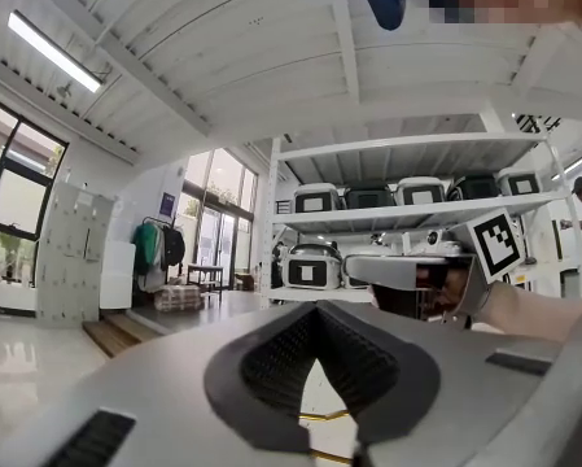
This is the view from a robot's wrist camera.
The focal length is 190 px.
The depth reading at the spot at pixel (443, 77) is 4 ft.
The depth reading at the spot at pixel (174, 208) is 12 ft.
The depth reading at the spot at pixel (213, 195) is 14 ft.
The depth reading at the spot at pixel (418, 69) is 4 ft.
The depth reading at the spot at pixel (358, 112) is 5 ft.
